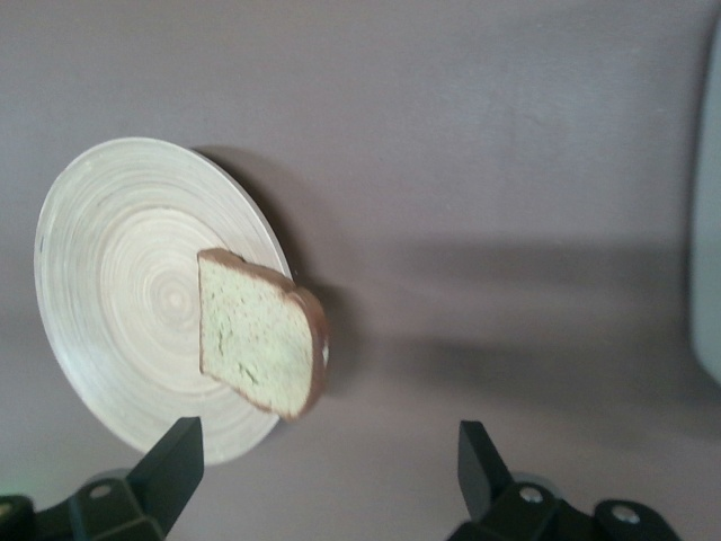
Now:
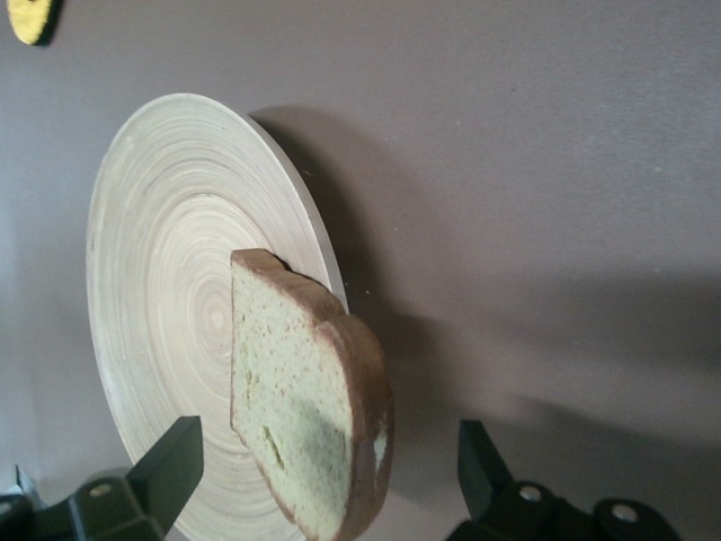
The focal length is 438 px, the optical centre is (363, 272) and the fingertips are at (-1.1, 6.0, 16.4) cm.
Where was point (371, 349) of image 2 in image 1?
[317, 305]
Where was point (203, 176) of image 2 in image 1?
[161, 194]
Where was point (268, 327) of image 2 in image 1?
[242, 299]
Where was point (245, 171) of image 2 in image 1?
[202, 193]
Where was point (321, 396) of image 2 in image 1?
[290, 333]
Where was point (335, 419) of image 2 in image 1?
[300, 343]
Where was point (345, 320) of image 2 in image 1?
[301, 290]
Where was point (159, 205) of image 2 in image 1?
[113, 214]
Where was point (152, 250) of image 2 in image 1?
[105, 249]
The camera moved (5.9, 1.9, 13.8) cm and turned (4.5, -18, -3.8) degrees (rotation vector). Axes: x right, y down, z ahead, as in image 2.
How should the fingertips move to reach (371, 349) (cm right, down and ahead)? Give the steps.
Same point in image 1: (317, 305)
Lens distortion: small
Without the rotation = (317, 305) rotated by (-4.5, 18, 3.8) degrees = (453, 342)
Shift in x = 453 - 371 = 82 px
Pixels from centre = 453 - 363 = 90 px
Depth = (focal length * move right - pixels from centre * move ahead) / shift = (438 * 5.9 - 90 * 13.8) / 82 = (2584.2 - 1242) / 82 = 1342.2 / 82 = 16.4 cm
Right of the camera = (x - centre x) * depth / focal length = (371 - 363) * 16.4 / 438 = 0.3 cm
Down from the camera = (y - centre y) * depth / focal length = (349 - 272) * 16.4 / 438 = 2.9 cm
From the fingertips = (right, down, depth) - fingertips = (0.3, 2.9, 16.4) - (-1.1, 6.0, 16.4) = (1.4, -3.1, 0.0) cm
If I closed now, would that point be between the fingertips? no
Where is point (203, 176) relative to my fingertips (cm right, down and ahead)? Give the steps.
Same point in image 1: (161, 194)
Lens distortion: small
Without the rotation = (161, 194) rotated by (-4.5, 18, 3.8) degrees = (316, 227)
Shift in x = 316 - 203 = 113 px
Pixels from centre = 316 - 363 = -47 px
Depth = (focal length * move right - pixels from centre * move ahead) / shift = (438 * 5.9 - (-47) * 13.8) / 113 = (2584.2 - (-648.6)) / 113 = 3232.8 / 113 = 28.6 cm
Right of the camera = (x - centre x) * depth / focal length = (203 - 363) * 28.6 / 438 = -10.4 cm
Down from the camera = (y - centre y) * depth / focal length = (176 - 272) * 28.6 / 438 = -6.3 cm
From the fingertips = (right, down, depth) - fingertips = (-10.4, -6.3, 28.6) - (-1.1, 6.0, 16.4) = (-9.3, -12.3, 12.2) cm
If I closed now, would that point be between the fingertips? no
